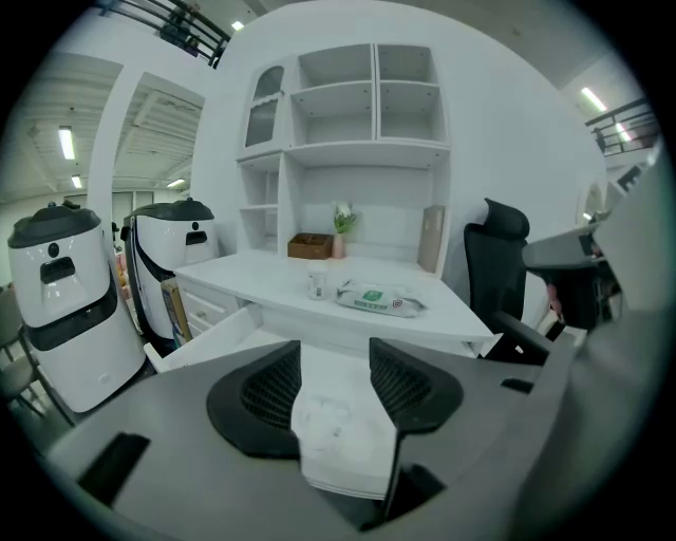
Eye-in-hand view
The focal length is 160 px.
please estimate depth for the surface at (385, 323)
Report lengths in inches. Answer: Approx. 11.2 in
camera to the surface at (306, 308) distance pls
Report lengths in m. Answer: Approx. 0.324 m
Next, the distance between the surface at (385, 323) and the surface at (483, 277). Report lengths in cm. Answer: Approx. 64.2 cm
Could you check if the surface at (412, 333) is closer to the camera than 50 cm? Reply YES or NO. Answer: YES
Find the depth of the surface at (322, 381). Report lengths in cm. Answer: Approx. 28.1 cm
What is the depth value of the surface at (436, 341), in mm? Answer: Approx. 277 mm
